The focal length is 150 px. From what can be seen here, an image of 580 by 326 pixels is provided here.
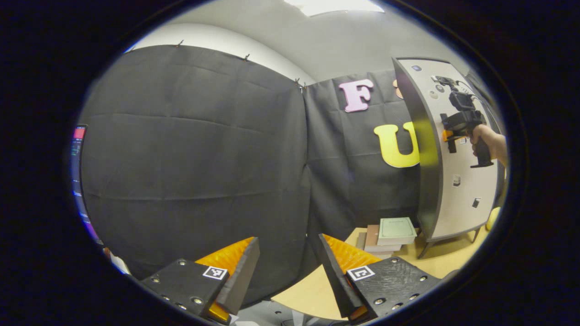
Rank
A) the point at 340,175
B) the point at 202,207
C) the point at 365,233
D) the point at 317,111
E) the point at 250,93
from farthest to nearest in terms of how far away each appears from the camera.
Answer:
1. the point at 317,111
2. the point at 340,175
3. the point at 250,93
4. the point at 365,233
5. the point at 202,207

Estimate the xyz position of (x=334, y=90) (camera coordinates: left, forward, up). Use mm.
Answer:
(-398, 1108, 726)

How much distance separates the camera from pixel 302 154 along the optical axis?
110.7 cm

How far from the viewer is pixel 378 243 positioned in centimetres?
46.3

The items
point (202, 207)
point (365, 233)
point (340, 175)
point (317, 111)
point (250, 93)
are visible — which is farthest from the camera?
point (317, 111)

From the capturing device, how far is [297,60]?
2130mm

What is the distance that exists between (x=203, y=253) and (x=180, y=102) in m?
0.801

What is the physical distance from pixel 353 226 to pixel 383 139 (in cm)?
72.8

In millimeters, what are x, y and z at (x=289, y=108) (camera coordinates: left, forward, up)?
(7, 1104, 496)

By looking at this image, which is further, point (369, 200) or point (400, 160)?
point (369, 200)

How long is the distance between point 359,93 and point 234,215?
1.301 m

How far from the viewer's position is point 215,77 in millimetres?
640

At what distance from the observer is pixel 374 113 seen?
0.891 meters

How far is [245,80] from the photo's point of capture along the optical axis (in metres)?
0.807

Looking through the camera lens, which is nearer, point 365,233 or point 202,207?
point 202,207

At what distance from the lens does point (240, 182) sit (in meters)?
0.693

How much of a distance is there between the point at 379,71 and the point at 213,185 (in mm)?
1555

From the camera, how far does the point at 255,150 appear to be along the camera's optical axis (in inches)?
31.47

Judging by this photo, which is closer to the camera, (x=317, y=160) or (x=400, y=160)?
(x=400, y=160)

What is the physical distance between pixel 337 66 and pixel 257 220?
3.132 meters

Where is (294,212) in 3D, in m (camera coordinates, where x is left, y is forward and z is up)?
(-0.031, 0.932, -0.380)

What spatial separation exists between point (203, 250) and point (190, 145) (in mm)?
542

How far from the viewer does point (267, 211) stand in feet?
2.555
